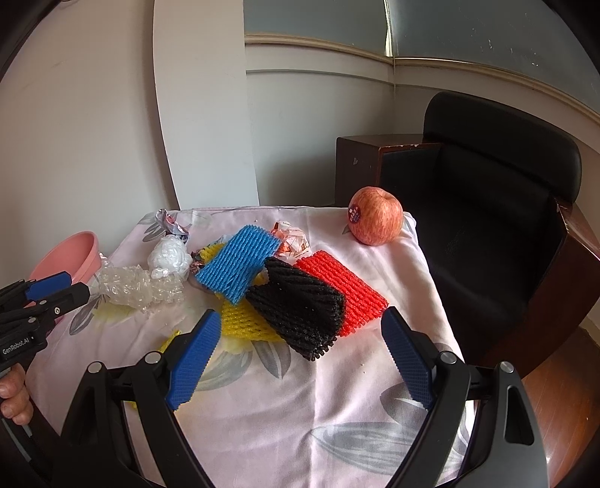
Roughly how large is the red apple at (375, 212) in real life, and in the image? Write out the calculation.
Physical size ≈ 7.9 cm
Edge pixels: (375, 187), (375, 245)
Size in the image = 245 - 187 = 58 px
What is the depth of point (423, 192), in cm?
84.1
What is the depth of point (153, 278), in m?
0.21
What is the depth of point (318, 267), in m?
0.23
